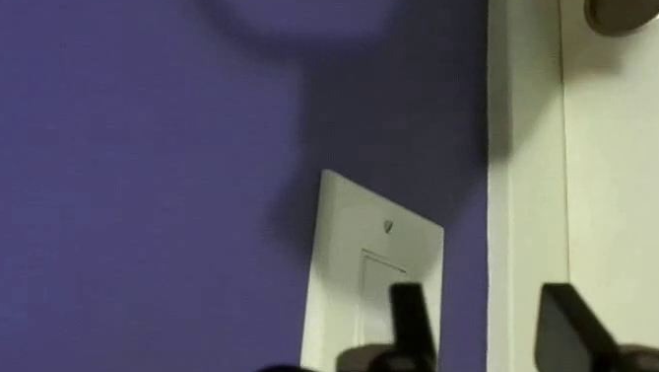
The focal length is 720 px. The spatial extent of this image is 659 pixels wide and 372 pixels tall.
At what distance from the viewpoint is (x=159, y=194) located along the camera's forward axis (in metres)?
0.247

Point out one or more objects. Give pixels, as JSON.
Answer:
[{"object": "switch", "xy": [376, 295]}]

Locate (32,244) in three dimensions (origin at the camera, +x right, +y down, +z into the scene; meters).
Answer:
(-0.086, 0.017, 0.212)

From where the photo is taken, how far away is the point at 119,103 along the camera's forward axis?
0.803ft

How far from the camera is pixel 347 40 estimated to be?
341mm

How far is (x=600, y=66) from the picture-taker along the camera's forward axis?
1.435 feet

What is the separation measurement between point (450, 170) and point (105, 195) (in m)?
0.200

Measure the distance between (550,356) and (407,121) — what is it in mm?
216

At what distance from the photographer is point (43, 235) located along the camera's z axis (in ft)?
0.705

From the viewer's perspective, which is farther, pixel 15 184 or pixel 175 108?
pixel 175 108

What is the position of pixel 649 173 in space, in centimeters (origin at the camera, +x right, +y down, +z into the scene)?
(17.6, -0.7, 39.5)

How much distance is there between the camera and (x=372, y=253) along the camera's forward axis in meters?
0.314

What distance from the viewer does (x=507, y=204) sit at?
0.392 m

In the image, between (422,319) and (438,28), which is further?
(438,28)

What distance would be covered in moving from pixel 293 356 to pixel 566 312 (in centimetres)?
14.7

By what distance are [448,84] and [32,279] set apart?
25.3cm

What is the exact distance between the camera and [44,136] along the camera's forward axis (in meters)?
0.223

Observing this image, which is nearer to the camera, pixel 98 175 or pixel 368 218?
pixel 98 175
